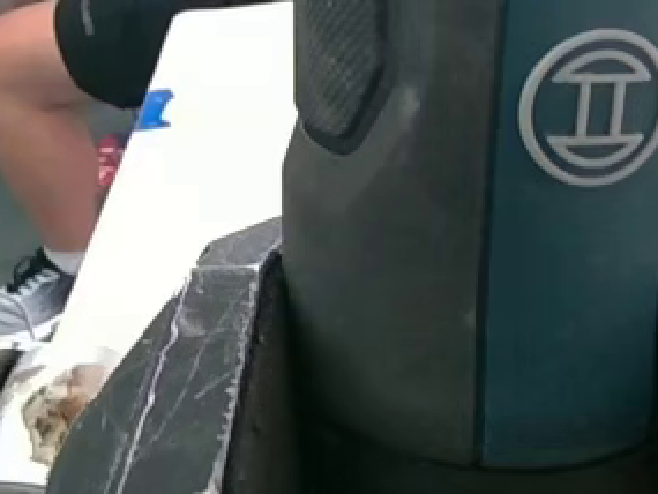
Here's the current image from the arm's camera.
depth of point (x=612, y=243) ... 0.07 metres
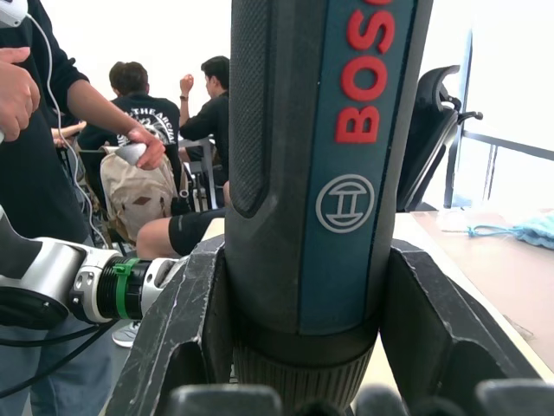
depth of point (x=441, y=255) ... 0.51 metres
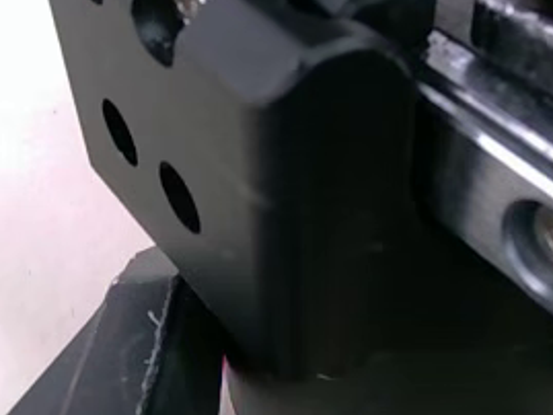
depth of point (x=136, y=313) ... 0.07 metres
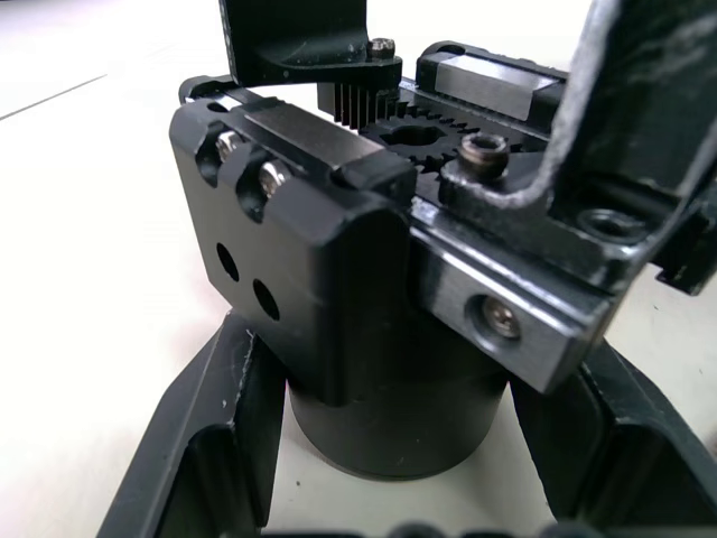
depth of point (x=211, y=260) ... 0.06 metres
